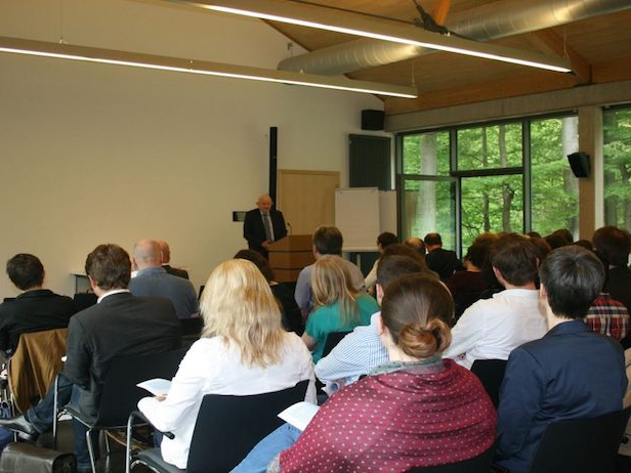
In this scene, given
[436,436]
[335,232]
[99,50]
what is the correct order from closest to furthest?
1. [436,436]
2. [335,232]
3. [99,50]

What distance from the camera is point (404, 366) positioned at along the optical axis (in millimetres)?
1849

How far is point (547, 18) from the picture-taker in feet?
25.3

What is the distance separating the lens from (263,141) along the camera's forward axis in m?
12.0

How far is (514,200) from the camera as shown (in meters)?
11.7

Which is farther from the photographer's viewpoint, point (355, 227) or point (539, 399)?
point (355, 227)

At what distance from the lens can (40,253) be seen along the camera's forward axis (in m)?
9.90

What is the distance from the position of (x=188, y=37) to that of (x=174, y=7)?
1.51 ft

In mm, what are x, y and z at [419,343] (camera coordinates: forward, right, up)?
(1863, 254, -262)

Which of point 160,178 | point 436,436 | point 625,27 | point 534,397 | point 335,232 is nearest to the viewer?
point 436,436

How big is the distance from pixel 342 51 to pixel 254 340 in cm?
812

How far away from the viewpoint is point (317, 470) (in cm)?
179

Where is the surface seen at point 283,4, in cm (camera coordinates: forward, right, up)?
(610, -26, 187)

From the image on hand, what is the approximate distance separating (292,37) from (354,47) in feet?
7.37

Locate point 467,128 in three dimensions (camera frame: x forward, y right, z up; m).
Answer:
(12.36, 2.46, 1.75)

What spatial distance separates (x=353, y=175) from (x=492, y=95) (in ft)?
8.94

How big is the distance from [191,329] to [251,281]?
218cm

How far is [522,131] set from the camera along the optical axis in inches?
454

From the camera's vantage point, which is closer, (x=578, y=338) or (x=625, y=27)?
(x=578, y=338)

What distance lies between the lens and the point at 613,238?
16.3 ft

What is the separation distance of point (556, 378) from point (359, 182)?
35.4 feet

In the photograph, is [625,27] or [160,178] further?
[160,178]

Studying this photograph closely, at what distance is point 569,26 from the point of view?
9.51 meters
